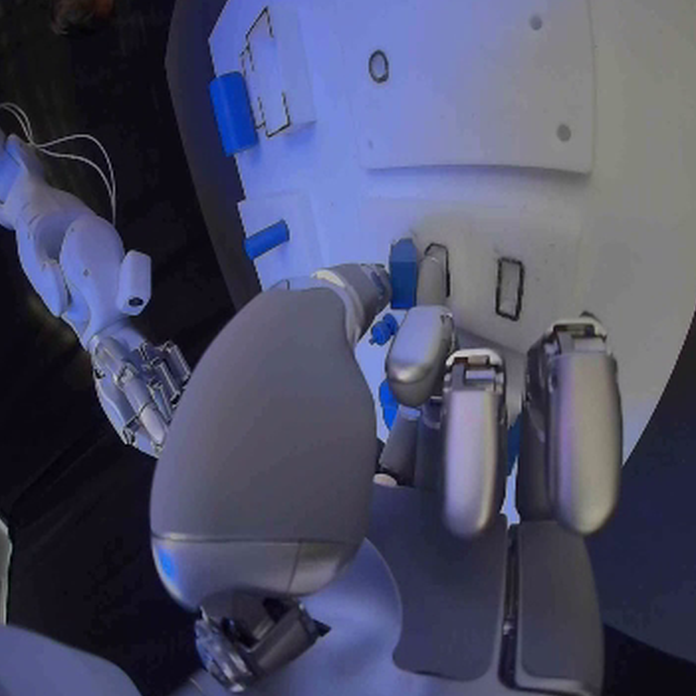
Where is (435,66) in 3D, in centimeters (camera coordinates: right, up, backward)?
(3.3, 8.8, -7.9)

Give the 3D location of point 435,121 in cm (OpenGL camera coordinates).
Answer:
(3.5, 7.4, -9.1)

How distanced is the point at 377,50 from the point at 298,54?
2.59 inches

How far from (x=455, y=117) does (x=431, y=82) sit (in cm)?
1.6

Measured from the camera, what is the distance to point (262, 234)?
0.206 metres

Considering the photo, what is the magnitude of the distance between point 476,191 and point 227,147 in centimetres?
20.2

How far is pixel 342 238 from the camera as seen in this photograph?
0.183 m

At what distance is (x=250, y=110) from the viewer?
0.599 feet

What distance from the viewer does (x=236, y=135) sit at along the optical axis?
186 millimetres

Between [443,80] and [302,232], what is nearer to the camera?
[443,80]

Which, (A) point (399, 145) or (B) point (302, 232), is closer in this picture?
(A) point (399, 145)

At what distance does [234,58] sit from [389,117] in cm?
17.4

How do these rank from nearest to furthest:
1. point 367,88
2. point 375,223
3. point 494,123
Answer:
point 494,123 → point 367,88 → point 375,223

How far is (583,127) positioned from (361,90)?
100 mm

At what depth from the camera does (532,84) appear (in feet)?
0.191

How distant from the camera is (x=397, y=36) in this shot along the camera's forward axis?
0.270ft

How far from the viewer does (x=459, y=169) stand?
10.0 cm

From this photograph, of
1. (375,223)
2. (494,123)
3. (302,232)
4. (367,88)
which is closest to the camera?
(494,123)

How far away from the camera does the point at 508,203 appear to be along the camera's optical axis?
9.0 centimetres

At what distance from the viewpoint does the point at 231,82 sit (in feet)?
0.543

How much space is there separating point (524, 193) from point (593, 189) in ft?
0.090

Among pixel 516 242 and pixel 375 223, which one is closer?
pixel 516 242

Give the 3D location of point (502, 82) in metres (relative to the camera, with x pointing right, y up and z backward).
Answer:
(0.052, 0.073, -0.065)
